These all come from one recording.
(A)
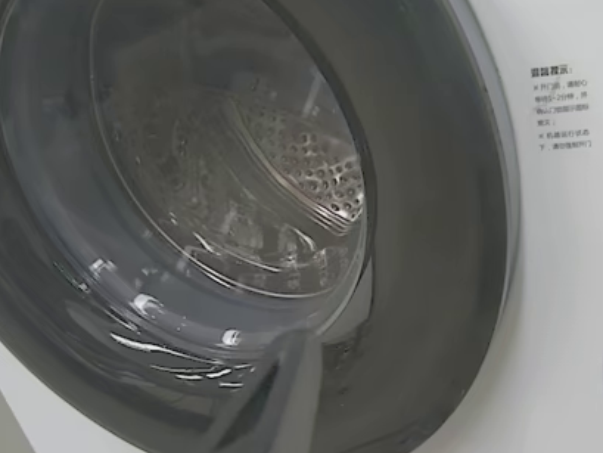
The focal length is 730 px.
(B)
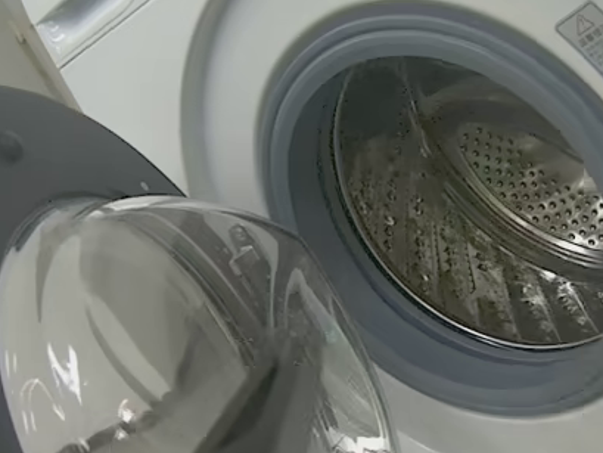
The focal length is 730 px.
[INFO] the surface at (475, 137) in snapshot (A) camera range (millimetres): 362
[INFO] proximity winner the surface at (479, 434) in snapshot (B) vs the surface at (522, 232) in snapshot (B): surface at (479, 434) in snapshot (B)
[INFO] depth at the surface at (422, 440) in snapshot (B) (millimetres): 658
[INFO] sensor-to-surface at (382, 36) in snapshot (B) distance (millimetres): 475
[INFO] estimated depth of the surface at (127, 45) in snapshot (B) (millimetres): 633
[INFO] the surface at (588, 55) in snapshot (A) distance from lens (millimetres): 362
